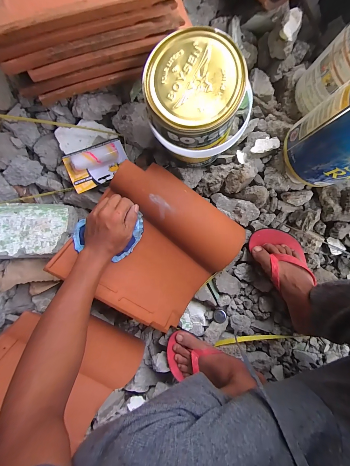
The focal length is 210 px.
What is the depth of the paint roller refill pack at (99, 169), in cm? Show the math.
Edge pixels: (68, 176), (125, 152)
True size ≈ 14.5 cm
Size in the image = √((125 − 68)² + (176 − 152)²) = 62 px
Distance = focal length × true size ÷ size in the image = 210 × 14.5 ÷ 62 = 49.1 cm
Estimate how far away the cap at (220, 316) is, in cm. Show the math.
Edge pixels: (219, 308), (219, 323)
True size ≈ 4.1 cm
Size in the image = 323 − 308 = 15 px
Distance = focal length × true size ÷ size in the image = 210 × 4.1 ÷ 15 = 57.4 cm
